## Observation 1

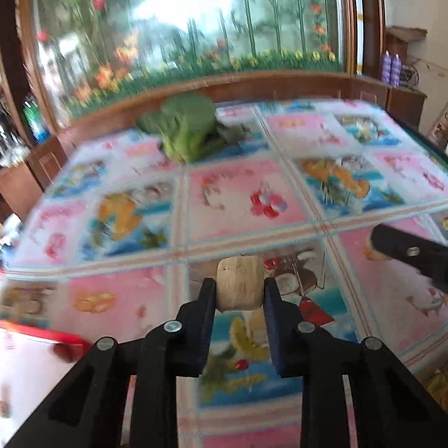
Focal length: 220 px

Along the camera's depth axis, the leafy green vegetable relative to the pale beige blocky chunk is farther.
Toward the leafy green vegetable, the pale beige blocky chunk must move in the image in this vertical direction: up.
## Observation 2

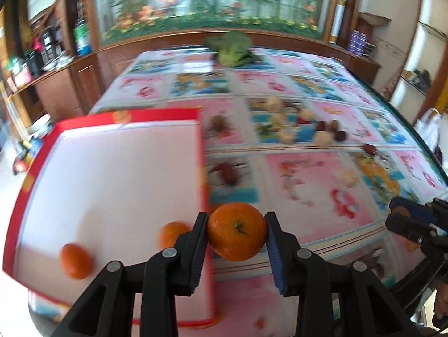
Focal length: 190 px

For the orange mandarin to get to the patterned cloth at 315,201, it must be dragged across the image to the right.
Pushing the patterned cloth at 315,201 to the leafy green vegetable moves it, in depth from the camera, farther
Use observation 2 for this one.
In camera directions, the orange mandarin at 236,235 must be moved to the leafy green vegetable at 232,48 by 10 mm left, 347 mm up and 325 mm forward.
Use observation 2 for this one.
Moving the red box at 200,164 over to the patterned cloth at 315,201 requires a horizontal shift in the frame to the right.
